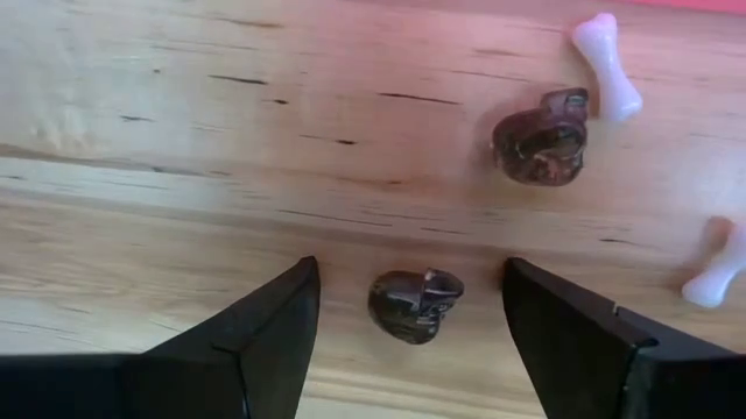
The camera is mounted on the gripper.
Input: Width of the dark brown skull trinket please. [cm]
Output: It's about 2.0 centimeters across.
